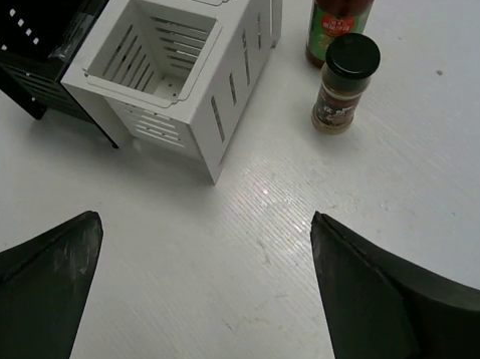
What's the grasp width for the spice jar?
3.7 centimeters
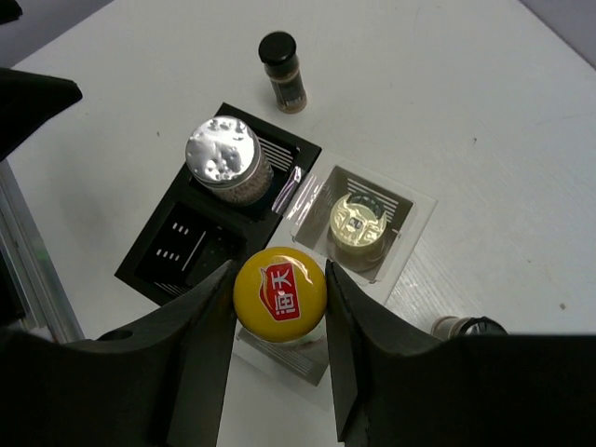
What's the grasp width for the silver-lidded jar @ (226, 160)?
5.5 centimeters
